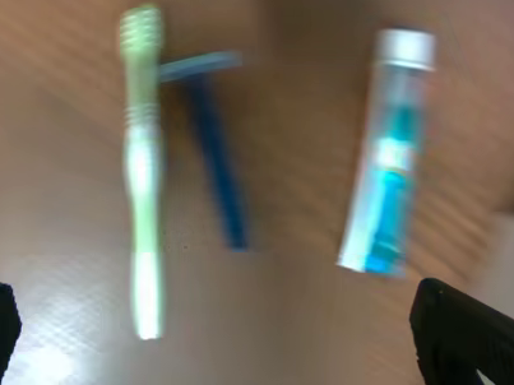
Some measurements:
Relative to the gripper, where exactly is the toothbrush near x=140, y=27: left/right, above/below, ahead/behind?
The three-part move needed to put the fingertips on the toothbrush near x=140, y=27 is 0.04 m to the left, 0.03 m up and 0.19 m forward.
